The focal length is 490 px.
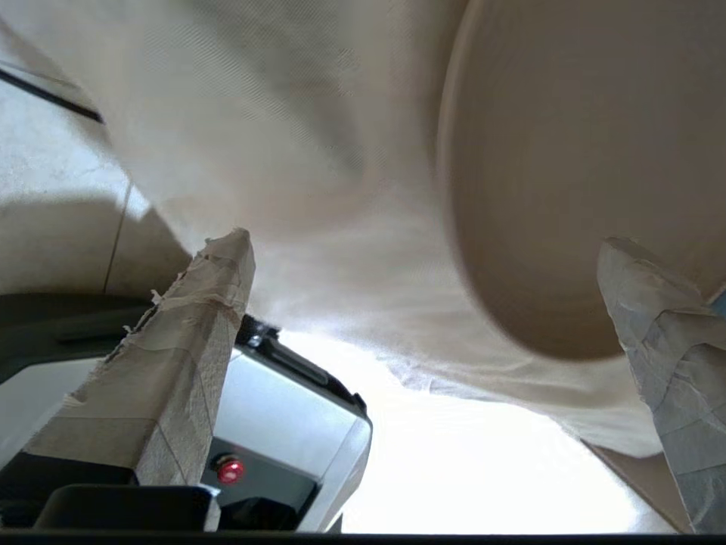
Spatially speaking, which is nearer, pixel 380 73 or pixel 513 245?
pixel 380 73

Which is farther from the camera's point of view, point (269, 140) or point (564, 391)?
point (564, 391)

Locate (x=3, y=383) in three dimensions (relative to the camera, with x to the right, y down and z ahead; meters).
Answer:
(-0.281, 0.087, 0.396)

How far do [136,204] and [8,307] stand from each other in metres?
0.17

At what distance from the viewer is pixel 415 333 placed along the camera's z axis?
0.28m

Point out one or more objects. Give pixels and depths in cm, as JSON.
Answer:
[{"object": "plate", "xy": [606, 151], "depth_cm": 19.7}]

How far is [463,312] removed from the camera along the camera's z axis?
0.24m

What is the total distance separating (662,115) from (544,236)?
6.8cm

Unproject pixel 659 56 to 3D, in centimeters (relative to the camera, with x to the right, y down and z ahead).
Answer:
(11.4, -8.3, 18.3)

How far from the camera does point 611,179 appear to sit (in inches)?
8.08

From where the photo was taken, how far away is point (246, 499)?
553mm

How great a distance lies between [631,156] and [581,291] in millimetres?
61

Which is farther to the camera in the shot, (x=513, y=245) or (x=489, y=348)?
(x=489, y=348)

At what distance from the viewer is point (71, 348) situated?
0.41 m

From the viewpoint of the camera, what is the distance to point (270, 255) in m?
0.25

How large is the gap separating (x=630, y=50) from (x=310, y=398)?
42.6 centimetres

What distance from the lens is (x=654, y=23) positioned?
17.5 cm

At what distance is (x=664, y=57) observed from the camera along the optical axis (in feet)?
0.60
